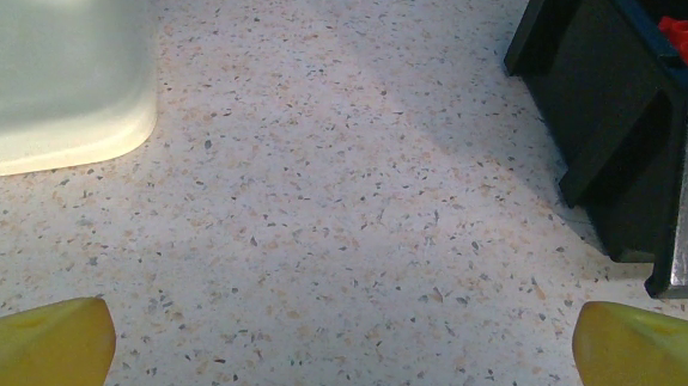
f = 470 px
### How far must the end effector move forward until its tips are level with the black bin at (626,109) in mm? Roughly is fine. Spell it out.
ninety-one millimetres

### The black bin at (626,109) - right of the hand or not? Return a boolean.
true

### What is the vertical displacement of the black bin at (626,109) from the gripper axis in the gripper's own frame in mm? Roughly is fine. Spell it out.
up twelve millimetres

